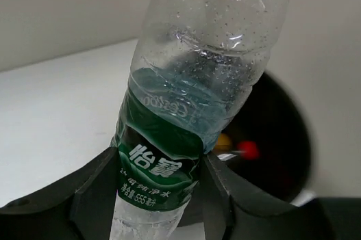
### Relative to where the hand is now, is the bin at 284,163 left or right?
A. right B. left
A

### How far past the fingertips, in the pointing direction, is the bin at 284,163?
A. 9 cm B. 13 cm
B

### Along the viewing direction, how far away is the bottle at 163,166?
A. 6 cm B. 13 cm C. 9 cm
B

